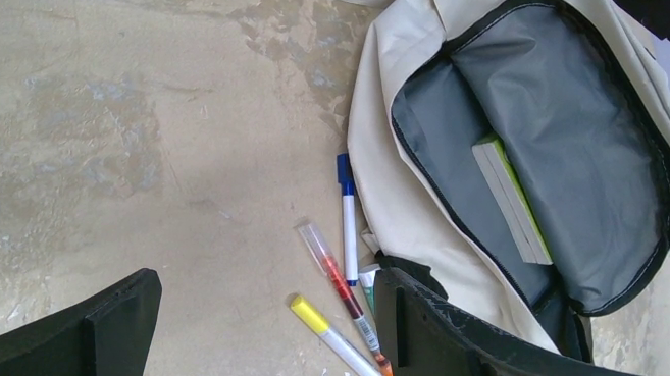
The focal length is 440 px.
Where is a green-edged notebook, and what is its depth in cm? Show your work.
Location: (509, 201)
Opposite edges: (483, 138), (539, 264)
Span in pixels = sqrt((539 - 483)^2 + (264 - 138)^2) = 138 px
True span ≈ 13.3 cm
Distance from the camera = focal length * true span / span in pixels = 440 * 13.3 / 138 = 42.4 cm
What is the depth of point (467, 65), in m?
0.38
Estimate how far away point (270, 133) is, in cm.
33.0
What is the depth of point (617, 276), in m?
0.40
